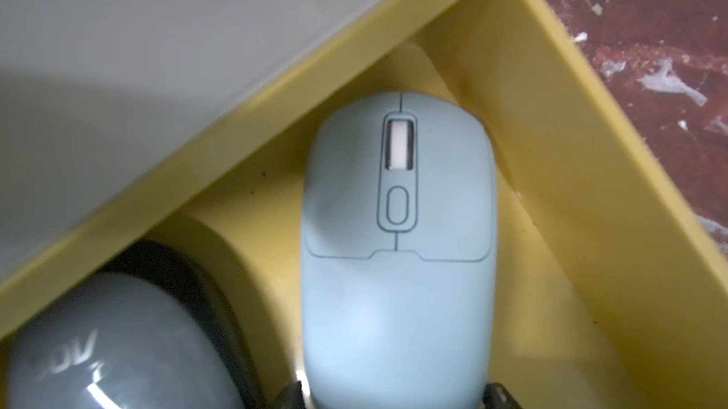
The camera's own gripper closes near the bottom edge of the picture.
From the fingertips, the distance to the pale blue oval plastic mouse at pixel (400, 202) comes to 6 cm.
